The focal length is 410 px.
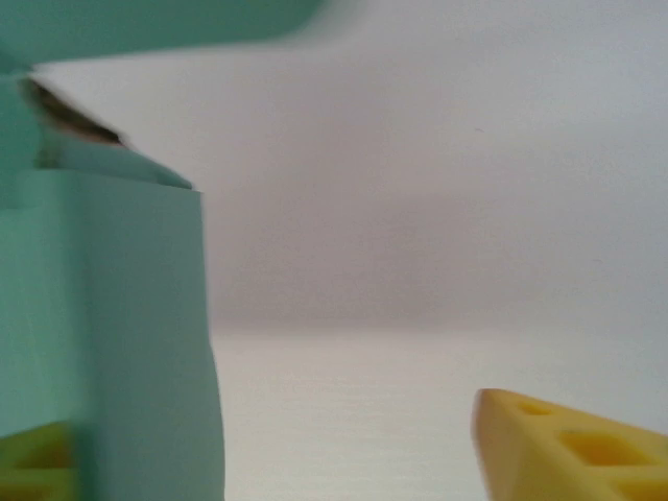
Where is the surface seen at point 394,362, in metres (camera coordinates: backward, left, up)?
(-0.218, -0.031, -0.060)

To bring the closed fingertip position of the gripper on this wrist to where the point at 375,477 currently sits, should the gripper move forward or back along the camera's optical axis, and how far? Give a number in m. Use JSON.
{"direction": "forward", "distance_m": 0.107}

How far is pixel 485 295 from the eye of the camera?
217 mm

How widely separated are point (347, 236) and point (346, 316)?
0.050 meters

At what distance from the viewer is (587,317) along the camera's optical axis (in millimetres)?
199

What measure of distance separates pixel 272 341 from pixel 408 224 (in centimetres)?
10.6

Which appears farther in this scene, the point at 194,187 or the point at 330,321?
the point at 194,187

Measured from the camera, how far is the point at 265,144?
0.299 m

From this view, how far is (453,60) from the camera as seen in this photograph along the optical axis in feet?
0.915

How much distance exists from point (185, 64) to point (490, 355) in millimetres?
343

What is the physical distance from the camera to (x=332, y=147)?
28.1cm

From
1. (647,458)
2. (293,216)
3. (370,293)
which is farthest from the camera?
(293,216)

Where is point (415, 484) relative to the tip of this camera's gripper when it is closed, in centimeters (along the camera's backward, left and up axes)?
(-10.1, -3.7, -7.7)

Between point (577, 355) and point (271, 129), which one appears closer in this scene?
point (577, 355)

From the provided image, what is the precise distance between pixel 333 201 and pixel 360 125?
6.0cm

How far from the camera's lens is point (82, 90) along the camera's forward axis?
392 mm

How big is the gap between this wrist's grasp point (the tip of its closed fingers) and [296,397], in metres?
0.142

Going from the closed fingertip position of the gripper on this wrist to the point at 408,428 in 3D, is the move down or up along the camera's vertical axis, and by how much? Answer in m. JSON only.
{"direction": "down", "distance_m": 0.054}

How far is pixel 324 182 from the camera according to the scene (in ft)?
0.893

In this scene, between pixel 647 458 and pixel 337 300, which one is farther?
pixel 337 300

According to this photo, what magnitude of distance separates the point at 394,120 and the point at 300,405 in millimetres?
189

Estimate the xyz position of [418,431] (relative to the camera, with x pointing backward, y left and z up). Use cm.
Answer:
(-20.2, -4.1, -9.1)

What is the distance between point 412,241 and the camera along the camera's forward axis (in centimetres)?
23.9

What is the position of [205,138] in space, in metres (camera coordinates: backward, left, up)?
(-0.320, 0.103, 0.088)

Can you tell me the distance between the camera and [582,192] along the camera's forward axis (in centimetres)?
22.1

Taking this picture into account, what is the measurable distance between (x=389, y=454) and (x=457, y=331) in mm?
71

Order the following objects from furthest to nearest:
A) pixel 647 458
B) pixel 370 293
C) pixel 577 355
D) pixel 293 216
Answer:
pixel 293 216 → pixel 370 293 → pixel 577 355 → pixel 647 458
